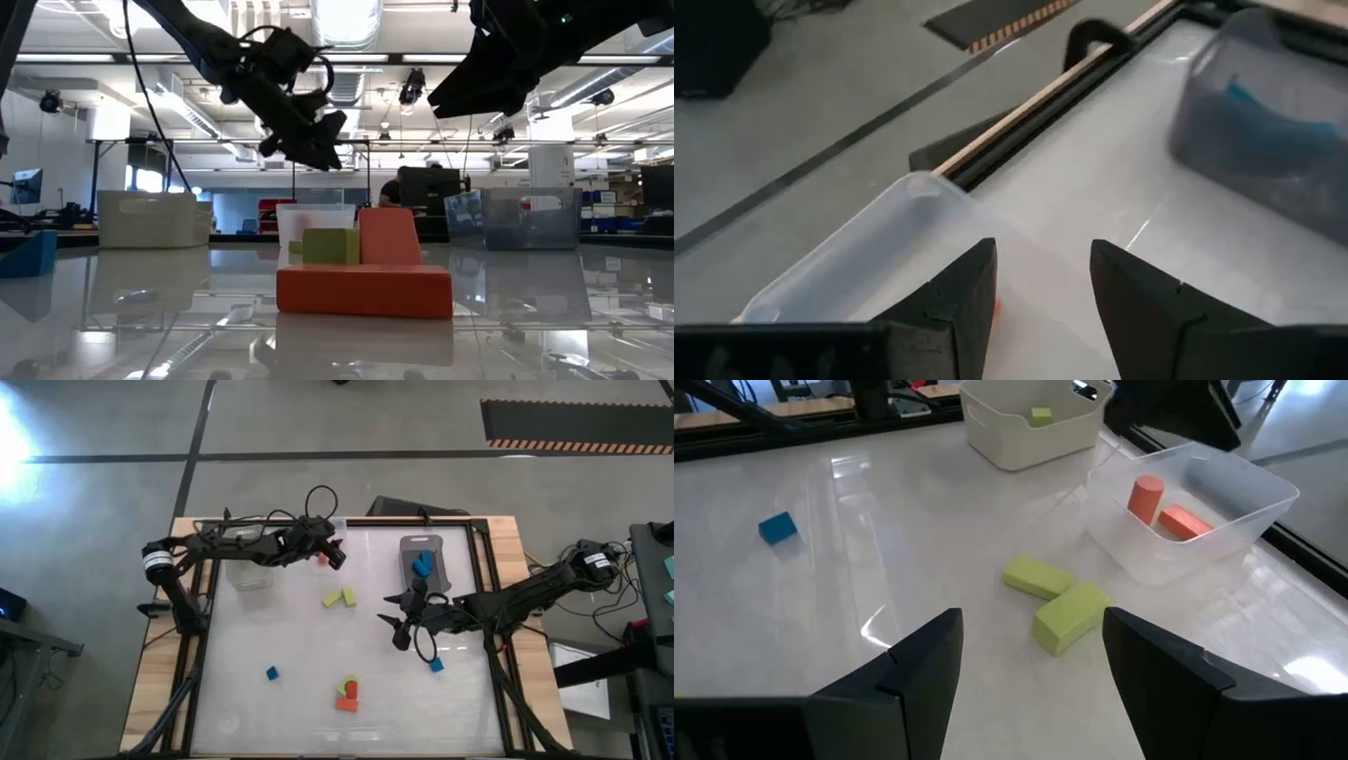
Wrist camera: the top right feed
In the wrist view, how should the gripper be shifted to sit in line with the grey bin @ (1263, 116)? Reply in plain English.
That's 0.161 m to the right and 0.025 m up.
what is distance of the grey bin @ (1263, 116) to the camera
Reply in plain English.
Approximately 0.232 m.
